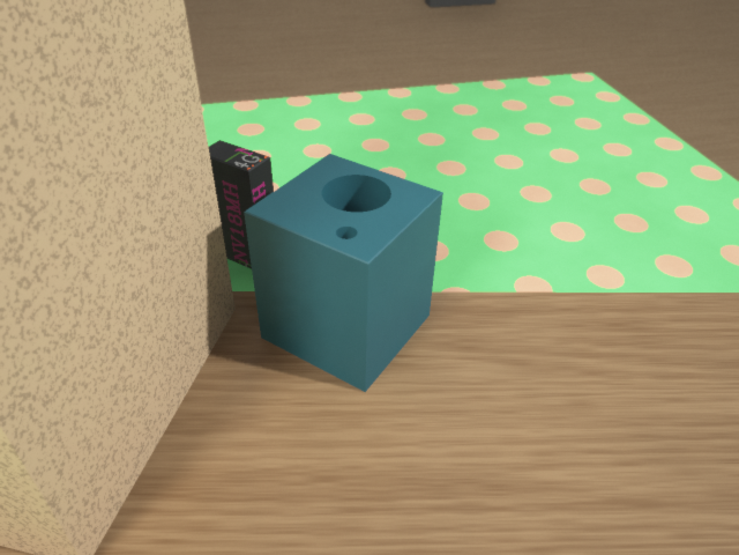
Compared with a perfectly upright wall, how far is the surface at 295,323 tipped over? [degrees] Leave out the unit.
0
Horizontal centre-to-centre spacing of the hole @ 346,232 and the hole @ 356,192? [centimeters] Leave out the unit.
3.0
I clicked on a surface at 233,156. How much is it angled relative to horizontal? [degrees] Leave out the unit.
0
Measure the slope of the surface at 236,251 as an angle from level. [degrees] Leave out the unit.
90
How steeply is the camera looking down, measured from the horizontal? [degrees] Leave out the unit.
40
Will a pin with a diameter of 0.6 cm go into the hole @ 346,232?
yes
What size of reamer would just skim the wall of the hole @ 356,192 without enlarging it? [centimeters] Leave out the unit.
3.0
